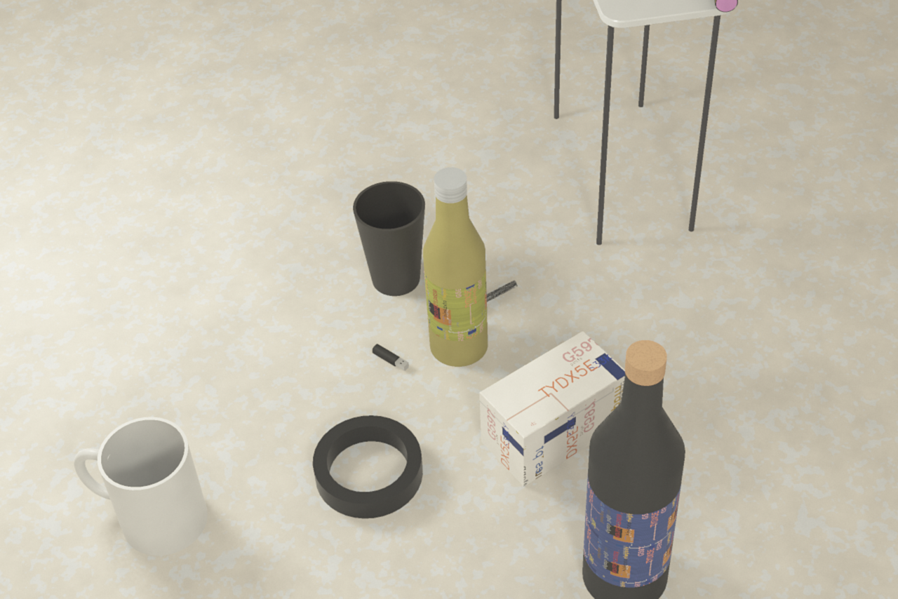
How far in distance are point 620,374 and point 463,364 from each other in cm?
18.4

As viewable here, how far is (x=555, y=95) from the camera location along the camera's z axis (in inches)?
65.26

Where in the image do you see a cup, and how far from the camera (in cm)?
(391, 246), 143.1 cm

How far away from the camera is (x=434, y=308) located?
1376 mm

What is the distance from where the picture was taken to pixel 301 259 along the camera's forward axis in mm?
1541

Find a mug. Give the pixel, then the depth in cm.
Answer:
(143, 463), 130.7 cm

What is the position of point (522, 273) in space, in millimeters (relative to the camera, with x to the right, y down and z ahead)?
(79, -28, 1513)

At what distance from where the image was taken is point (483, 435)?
53.14 inches

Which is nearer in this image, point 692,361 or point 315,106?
point 692,361

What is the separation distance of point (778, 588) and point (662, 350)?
0.325m

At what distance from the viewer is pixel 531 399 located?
129.8 cm

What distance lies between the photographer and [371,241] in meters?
1.433

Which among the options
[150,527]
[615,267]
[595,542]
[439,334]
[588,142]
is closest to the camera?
[595,542]

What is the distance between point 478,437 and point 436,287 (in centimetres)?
15.2

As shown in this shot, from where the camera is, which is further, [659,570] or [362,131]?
[362,131]

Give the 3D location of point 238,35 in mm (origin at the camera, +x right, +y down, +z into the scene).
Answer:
(-273, -342, 1822)

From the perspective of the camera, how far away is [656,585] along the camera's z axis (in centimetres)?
121.4

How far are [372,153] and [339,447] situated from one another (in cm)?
43.6

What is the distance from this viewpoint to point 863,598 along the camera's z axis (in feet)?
4.038
